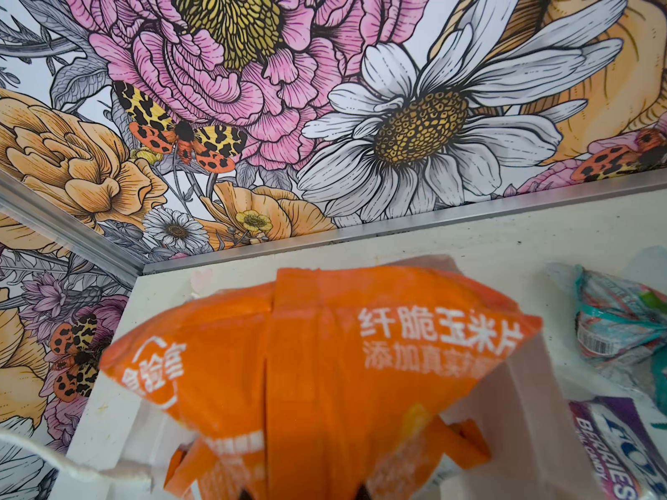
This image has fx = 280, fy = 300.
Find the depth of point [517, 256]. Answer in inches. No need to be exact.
15 inches

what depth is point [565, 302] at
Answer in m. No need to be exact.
0.33 metres

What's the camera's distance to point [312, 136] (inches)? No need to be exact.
14 inches

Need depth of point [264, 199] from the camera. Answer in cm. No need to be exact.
44 centimetres

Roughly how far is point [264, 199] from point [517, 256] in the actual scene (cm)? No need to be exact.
35 centimetres

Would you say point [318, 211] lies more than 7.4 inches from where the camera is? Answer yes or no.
yes

